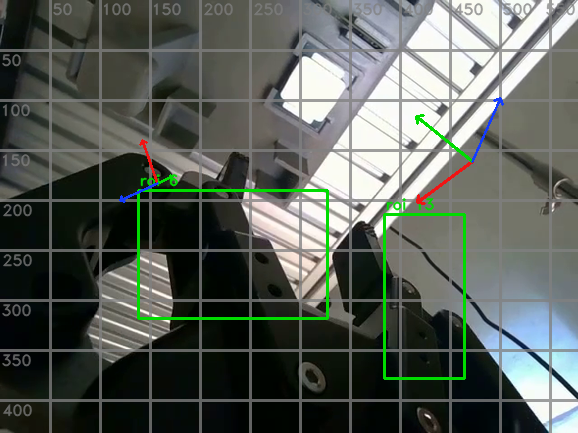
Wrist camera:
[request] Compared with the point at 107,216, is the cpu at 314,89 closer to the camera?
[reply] no
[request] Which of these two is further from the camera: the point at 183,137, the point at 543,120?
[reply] the point at 543,120
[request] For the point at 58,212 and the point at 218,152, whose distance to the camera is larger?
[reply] the point at 218,152
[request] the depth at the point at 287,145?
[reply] 32.3 cm
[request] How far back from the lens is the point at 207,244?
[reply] 9.4 cm
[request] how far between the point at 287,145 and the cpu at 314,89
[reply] 5.8 cm
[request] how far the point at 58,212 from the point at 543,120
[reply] 143.5 cm
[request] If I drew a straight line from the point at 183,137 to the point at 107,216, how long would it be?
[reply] 23.4 cm
